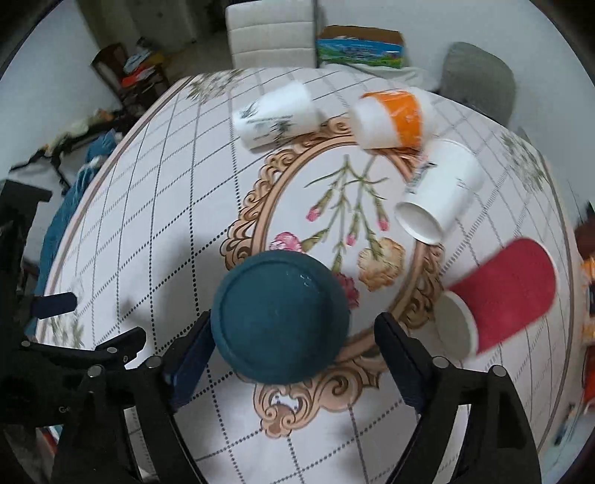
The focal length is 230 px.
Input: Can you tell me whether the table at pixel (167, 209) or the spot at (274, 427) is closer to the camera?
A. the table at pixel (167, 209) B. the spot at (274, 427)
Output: B
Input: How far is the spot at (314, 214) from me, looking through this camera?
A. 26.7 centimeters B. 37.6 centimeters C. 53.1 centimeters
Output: A
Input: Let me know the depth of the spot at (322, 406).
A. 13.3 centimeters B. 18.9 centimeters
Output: B
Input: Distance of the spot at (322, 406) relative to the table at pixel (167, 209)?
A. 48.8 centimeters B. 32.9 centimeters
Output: B
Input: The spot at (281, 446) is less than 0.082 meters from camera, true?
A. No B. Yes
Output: A
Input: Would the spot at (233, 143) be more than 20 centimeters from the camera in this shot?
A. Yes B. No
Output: A
